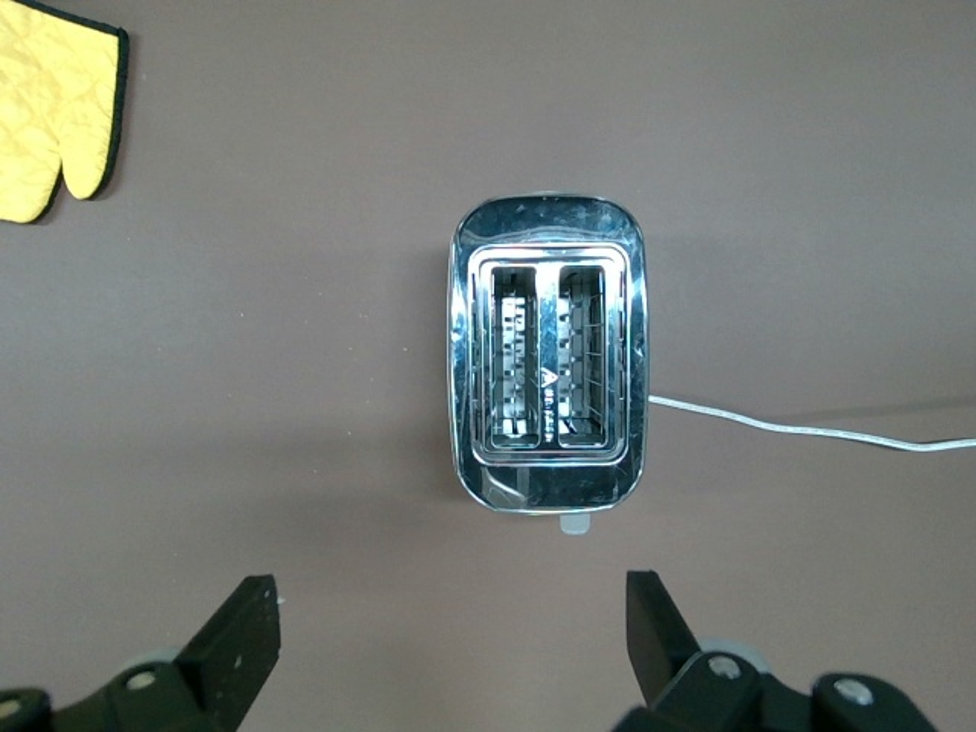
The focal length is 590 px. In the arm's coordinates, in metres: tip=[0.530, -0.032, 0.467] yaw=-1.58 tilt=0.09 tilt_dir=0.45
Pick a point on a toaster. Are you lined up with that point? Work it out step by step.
Toaster: at (549, 375)
Spot straight below the gripper: (490, 431)
Offset right in the image: about 0.047 m
Offset up in the image: about 0.042 m
Image right, in the arm's axes = (cos(yaw), sin(yaw)) = (cos(-1.58), sin(-1.58)) = (-0.009, -1.000)
Image up, in the arm's axes = (-sin(yaw), cos(yaw)) = (1.000, -0.009)
Move = offset right * image right + offset up * image up = 0.047 * (-0.009, -1.000) + 0.042 * (1.000, -0.009) = (0.042, -0.047) m
Target = tip + move = (0.530, -0.032) + (0.042, -0.047) = (0.572, -0.079) m
Distance to move = sqrt(0.042^2 + (-0.047)^2) = 0.063 m
Lined up (within 0.02 m)? 0.063 >= 0.02, so no
